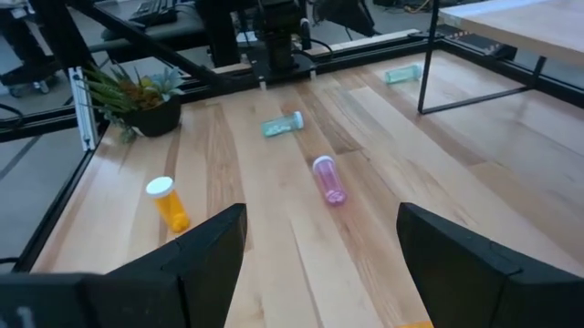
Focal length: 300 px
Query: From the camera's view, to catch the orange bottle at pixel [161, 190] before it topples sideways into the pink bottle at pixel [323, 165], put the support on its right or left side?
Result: right
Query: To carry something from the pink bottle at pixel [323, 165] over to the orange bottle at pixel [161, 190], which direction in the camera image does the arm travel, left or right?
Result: left
